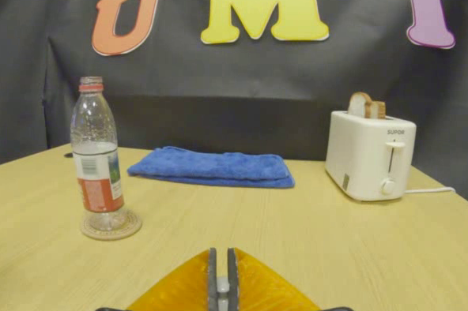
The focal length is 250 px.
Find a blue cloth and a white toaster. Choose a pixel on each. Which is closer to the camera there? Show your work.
Blue cloth: pixel (227, 170), depth: about 53.2 cm
White toaster: pixel (371, 142), depth: about 38.2 cm
Comparison: 38.2 < 53.2
Closer to the camera: white toaster
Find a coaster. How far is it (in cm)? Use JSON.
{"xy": [132, 222], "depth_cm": 32.5}
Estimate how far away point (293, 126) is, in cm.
64.7
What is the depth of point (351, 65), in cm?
55.8
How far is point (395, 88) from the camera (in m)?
0.530
